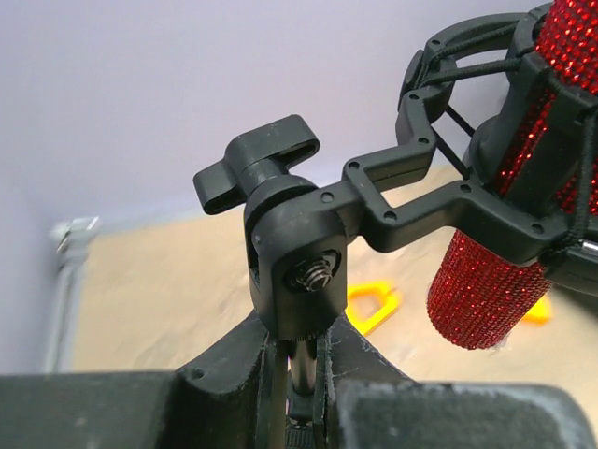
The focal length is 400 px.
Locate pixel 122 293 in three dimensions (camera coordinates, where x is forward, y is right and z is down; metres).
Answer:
(0.498, -0.212, 0.083)

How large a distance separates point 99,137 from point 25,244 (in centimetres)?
16.6

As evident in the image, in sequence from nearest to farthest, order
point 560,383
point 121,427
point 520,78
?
1. point 121,427
2. point 520,78
3. point 560,383

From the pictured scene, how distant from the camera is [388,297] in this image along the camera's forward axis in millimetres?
442

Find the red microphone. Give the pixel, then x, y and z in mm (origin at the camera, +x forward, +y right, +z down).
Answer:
(492, 285), at (140, 70, 22)

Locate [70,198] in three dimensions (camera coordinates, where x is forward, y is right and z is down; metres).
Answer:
(0.553, -0.303, -0.034)

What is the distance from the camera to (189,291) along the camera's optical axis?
491mm

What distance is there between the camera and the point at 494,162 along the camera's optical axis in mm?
108

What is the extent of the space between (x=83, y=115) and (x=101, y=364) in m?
0.27

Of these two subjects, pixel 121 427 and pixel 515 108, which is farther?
pixel 515 108

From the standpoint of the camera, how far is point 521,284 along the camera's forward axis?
0.13 meters

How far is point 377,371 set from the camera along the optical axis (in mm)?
73

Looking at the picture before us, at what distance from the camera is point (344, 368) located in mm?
76

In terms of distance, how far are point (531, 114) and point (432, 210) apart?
33 mm

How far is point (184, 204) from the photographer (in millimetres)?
583

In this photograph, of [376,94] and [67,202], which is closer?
[376,94]

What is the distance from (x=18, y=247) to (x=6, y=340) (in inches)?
4.48

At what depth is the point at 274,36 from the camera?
0.43m
